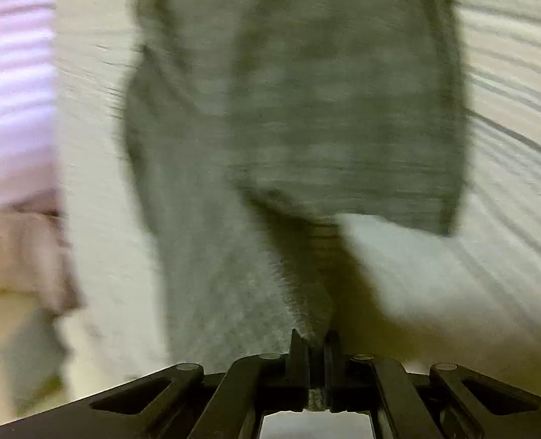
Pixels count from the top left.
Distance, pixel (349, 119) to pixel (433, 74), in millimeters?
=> about 37 millimeters
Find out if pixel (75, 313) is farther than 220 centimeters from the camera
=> no
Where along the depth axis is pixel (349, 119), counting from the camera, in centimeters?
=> about 13 centimeters
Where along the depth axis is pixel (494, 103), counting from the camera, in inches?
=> about 4 inches
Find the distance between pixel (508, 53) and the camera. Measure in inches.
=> about 4 inches
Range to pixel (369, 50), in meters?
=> about 0.12 meters
